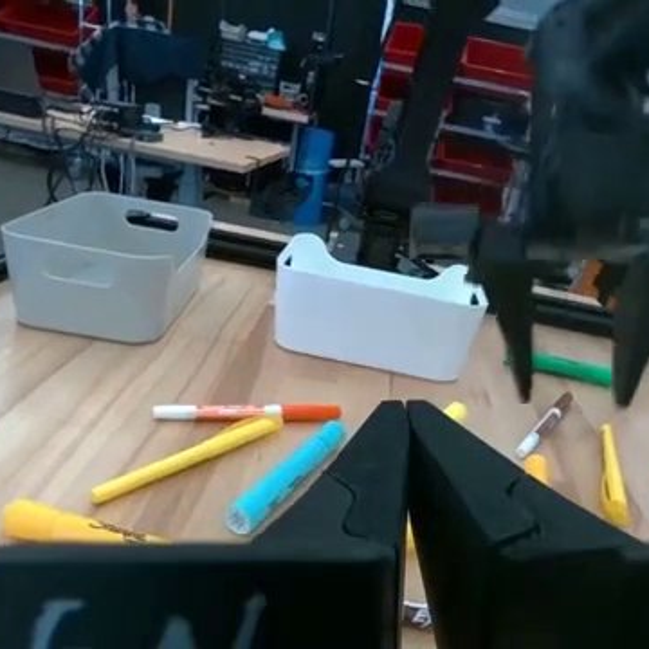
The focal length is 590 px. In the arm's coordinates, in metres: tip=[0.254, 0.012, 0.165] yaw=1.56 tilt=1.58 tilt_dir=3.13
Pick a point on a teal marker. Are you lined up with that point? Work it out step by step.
Teal marker: pixel (256, 503)
Going straight down, the gripper lands: below the picture
Gap right in the picture ~ -0.035 m
Gap up in the picture ~ 0.181 m
Picture right, in the arm's axes = (cos(yaw), sin(yaw)) = (cos(1.56), sin(1.56)) = (0.011, 1.000)
Picture up, in the arm's axes = (-sin(yaw), cos(yaw)) = (-1.000, 0.011)
Move = gap right * picture right + gap up * picture up = -0.035 * (0.011, 1.000) + 0.181 * (-1.000, 0.011) = (-0.181, -0.033) m
Target = tip + move = (0.254, 0.012) + (-0.181, -0.033) = (0.073, -0.021) m
Distance to move = sqrt((-0.181)**2 + (-0.033)**2) = 0.184 m
Lined up (within 0.02 m)? 0.184 >= 0.02, so no
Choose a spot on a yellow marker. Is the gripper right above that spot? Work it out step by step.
Yellow marker: pixel (246, 431)
Going straight down, the gripper lands: below the picture
Gap right in the picture ~ -0.055 m
Gap up in the picture ~ 0.256 m
Picture right, in the arm's axes = (cos(yaw), sin(yaw)) = (cos(1.56), sin(1.56)) = (0.011, 1.000)
Picture up, in the arm's axes = (-sin(yaw), cos(yaw)) = (-1.000, 0.011)
Move = gap right * picture right + gap up * picture up = -0.055 * (0.011, 1.000) + 0.256 * (-1.000, 0.011) = (-0.257, -0.052) m
Target = tip + move = (0.254, 0.012) + (-0.257, -0.052) = (-0.003, -0.040) m
Distance to move = sqrt((-0.257)**2 + (-0.052)**2) = 0.262 m
Lined up (within 0.02 m)? 0.262 >= 0.02, so no
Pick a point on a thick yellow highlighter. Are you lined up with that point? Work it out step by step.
Thick yellow highlighter: pixel (36, 521)
Going straight down, the gripper lands: below the picture
Gap right in the picture ~ -0.139 m
Gap up in the picture ~ 0.142 m
Picture right, in the arm's axes = (cos(yaw), sin(yaw)) = (cos(1.56), sin(1.56)) = (0.011, 1.000)
Picture up, in the arm's axes = (-sin(yaw), cos(yaw)) = (-1.000, 0.011)
Move = gap right * picture right + gap up * picture up = -0.139 * (0.011, 1.000) + 0.142 * (-1.000, 0.011) = (-0.144, -0.137) m
Target = tip + move = (0.254, 0.012) + (-0.144, -0.137) = (0.110, -0.125) m
Distance to move = sqrt((-0.144)**2 + (-0.137)**2) = 0.199 m
Lined up (within 0.02 m)? 0.199 >= 0.02, so no
